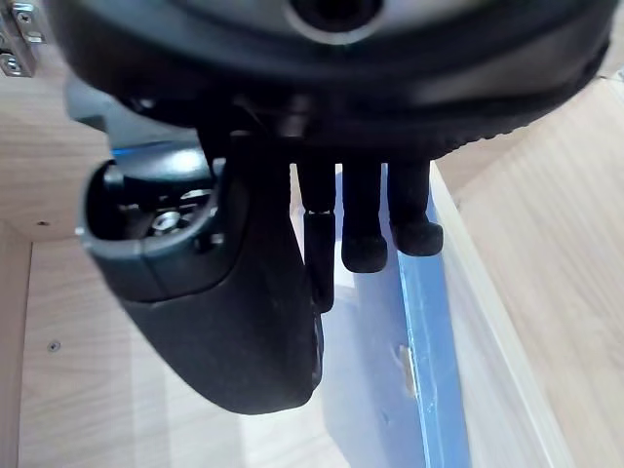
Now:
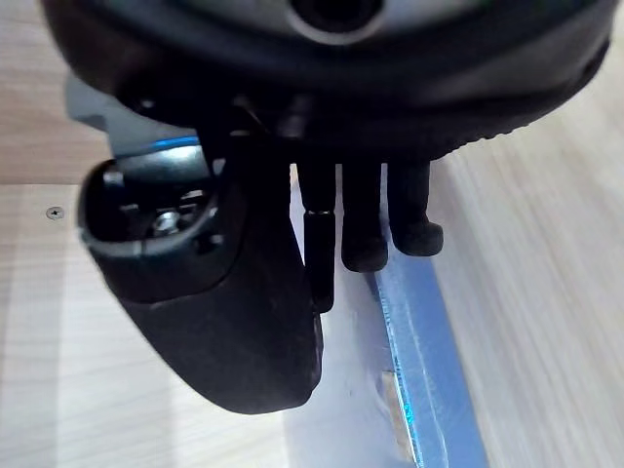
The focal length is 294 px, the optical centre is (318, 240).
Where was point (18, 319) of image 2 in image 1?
hidden
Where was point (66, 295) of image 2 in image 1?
hidden
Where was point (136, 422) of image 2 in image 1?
hidden
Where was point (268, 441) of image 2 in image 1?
hidden
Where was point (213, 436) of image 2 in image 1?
hidden
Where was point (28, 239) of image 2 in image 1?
hidden
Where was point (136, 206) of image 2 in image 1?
on the gripper
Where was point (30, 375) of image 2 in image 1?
hidden
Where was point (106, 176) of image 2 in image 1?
on the gripper
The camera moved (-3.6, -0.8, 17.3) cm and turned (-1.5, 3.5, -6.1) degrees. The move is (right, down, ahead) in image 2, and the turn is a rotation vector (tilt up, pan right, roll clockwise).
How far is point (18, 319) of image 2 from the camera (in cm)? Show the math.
Same point in image 1: hidden, so can't triangulate
Estimated depth ≈ 25.6 cm
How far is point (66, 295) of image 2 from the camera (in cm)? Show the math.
Same point in image 1: hidden, so can't triangulate
Estimated depth ≈ 27.7 cm
